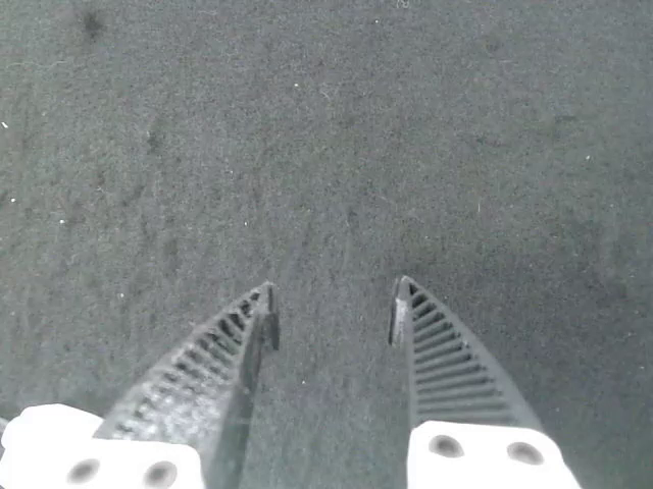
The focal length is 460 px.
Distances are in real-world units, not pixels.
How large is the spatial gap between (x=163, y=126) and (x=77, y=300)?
8.3cm

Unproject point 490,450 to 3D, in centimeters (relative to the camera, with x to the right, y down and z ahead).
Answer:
(2.8, 3.6, 7.8)

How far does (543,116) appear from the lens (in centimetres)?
18.5

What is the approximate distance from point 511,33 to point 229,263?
0.15 m

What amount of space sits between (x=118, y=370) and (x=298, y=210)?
0.10m

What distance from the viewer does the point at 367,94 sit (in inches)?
7.84

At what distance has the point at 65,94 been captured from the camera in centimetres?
22.2

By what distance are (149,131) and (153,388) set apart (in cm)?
15.1

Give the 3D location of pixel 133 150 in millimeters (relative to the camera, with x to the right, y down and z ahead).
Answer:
(-84, -39, 208)

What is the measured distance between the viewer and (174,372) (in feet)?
0.30

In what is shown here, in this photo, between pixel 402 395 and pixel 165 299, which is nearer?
pixel 402 395

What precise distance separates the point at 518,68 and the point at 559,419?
13.6cm

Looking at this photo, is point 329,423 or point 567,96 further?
point 567,96

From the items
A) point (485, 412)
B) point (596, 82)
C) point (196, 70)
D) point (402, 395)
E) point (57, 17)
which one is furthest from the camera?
point (57, 17)

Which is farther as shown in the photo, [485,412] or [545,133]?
[545,133]

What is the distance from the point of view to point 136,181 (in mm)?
204

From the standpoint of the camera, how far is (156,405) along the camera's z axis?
0.08 m

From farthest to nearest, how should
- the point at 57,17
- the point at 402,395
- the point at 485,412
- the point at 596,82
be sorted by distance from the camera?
the point at 57,17, the point at 596,82, the point at 402,395, the point at 485,412

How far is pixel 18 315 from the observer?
195 millimetres

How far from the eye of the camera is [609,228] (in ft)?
0.56

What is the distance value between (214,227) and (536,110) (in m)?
0.14

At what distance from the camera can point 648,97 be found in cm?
18.1

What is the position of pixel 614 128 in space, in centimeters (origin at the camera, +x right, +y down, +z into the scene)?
(11.4, -4.2, 18.0)
